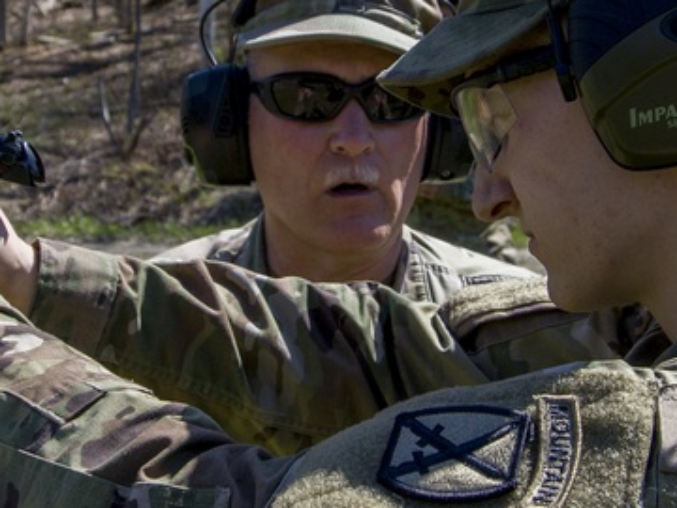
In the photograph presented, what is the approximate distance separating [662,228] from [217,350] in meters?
0.74

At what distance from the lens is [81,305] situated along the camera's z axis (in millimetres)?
1912

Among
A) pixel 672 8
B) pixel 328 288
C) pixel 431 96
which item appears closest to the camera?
pixel 672 8

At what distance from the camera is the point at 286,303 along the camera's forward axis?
2045 mm

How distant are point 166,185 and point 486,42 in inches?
560

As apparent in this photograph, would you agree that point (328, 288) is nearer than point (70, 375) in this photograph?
No

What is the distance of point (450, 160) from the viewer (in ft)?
9.96

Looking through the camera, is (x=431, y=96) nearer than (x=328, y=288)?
Yes

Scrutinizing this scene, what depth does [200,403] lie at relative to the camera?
6.39 ft

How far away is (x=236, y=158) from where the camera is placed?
2.97m

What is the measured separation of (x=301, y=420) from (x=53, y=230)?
12.2 meters

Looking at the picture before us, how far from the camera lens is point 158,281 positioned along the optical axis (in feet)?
6.51

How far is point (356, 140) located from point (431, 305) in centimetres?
81

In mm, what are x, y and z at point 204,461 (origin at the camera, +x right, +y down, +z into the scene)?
(-121, 187, 1227)

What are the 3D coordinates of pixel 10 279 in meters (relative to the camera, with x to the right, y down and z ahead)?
(-0.46, 0.04, 1.87)

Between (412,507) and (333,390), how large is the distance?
85 centimetres

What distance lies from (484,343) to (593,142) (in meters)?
0.59

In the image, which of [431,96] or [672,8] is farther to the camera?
[431,96]

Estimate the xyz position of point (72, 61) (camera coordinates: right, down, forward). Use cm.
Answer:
(-492, -357, 2503)

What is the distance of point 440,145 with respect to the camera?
3031mm

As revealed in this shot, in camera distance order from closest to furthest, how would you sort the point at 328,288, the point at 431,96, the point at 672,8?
the point at 672,8
the point at 431,96
the point at 328,288

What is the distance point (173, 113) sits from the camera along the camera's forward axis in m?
19.0

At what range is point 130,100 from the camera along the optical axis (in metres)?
17.0
